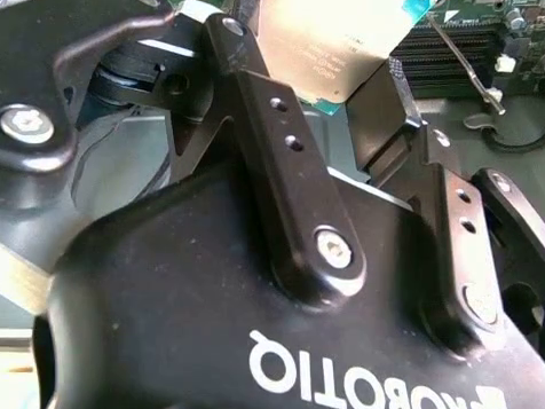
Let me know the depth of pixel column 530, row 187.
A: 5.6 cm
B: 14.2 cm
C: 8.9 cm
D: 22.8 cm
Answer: D
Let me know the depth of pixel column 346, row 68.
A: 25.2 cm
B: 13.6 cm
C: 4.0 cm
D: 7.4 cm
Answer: B
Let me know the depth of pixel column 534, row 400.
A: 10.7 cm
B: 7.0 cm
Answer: B
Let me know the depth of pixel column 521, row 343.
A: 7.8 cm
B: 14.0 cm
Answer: A
